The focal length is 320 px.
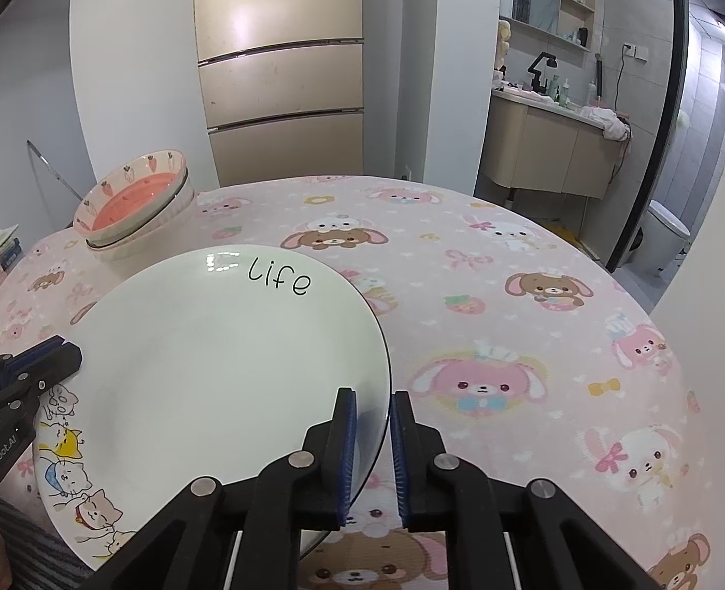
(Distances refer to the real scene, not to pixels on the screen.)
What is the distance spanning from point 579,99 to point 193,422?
2103mm

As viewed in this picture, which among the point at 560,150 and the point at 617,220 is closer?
the point at 560,150

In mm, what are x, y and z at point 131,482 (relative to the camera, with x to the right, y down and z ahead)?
(-128, 99, 117)

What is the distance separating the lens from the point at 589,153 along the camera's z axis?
112.6cm

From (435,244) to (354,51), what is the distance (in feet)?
2.827

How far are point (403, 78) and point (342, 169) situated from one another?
641mm

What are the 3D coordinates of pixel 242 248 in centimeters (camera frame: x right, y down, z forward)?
(-8.0, -3.2, 20.1)

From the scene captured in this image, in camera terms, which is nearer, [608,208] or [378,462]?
[378,462]

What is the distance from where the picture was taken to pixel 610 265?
1.497 meters

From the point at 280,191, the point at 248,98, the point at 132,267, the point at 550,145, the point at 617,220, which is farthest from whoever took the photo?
the point at 617,220

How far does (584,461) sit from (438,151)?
1.195 meters

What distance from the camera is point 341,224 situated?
32.2 centimetres

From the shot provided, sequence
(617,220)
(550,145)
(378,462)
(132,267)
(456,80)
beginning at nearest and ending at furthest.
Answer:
(378,462)
(132,267)
(456,80)
(550,145)
(617,220)

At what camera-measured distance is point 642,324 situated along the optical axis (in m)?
0.217

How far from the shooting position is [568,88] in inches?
47.29

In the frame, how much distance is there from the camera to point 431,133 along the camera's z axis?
106.7 centimetres

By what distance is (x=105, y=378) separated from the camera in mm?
149

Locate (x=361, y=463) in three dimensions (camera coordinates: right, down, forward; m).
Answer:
(-0.001, 0.061, 0.105)

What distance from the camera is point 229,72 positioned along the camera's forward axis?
2.466 ft

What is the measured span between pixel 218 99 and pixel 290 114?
9.76 inches

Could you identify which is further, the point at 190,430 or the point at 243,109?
the point at 243,109

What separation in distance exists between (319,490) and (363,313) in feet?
0.329

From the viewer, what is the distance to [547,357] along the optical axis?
7.61 inches
